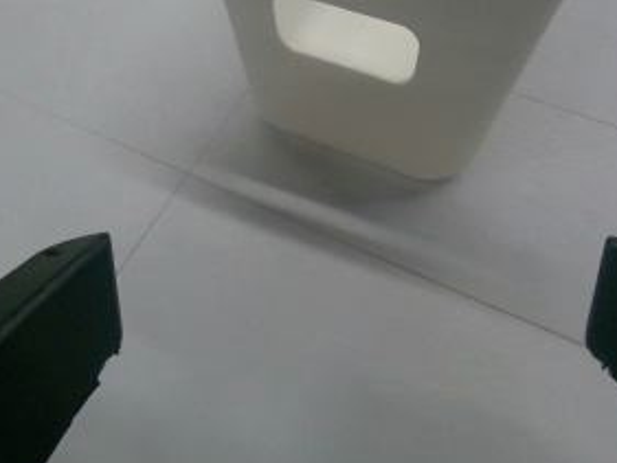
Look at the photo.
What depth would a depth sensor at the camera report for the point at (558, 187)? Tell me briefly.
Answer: 0.181 metres or so.
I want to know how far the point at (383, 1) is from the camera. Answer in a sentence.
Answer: It's roughly 0.110 metres from the lens.
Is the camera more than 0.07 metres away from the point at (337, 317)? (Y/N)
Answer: Y.
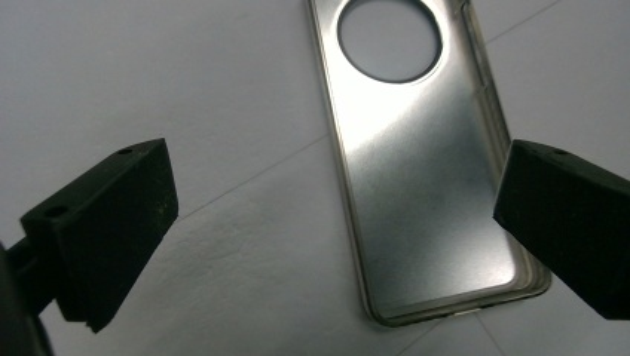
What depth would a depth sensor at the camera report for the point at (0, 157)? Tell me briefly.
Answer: 0.132 metres or so.
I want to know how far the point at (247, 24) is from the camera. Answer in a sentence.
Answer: It's roughly 0.155 metres from the lens.
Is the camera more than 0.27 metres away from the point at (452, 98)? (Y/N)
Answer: N.
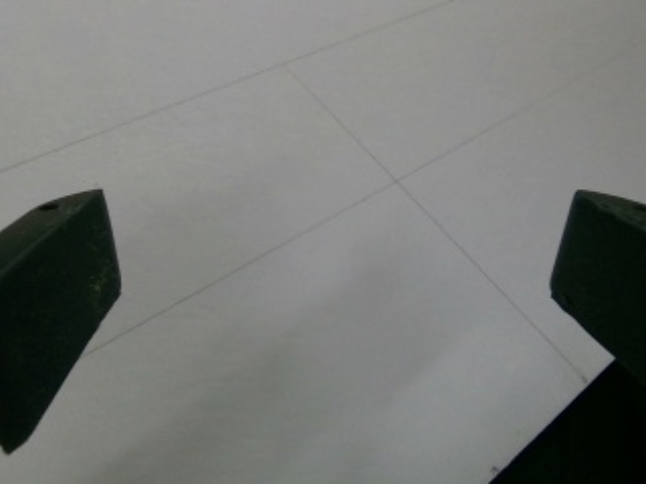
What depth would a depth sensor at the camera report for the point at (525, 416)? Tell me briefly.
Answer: 0.153 metres or so.
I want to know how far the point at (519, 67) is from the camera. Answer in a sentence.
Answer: It's roughly 0.254 metres from the lens.
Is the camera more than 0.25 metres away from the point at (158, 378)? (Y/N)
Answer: N.
